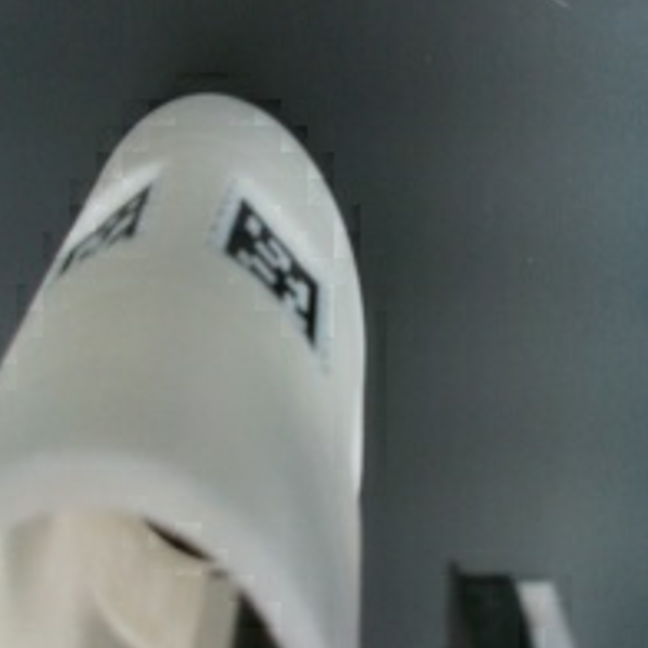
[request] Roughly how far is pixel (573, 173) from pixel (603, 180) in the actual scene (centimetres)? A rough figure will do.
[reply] 1 cm
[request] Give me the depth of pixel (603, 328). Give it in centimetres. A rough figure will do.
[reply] 17 cm
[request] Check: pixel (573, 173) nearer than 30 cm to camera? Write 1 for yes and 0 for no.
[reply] 1
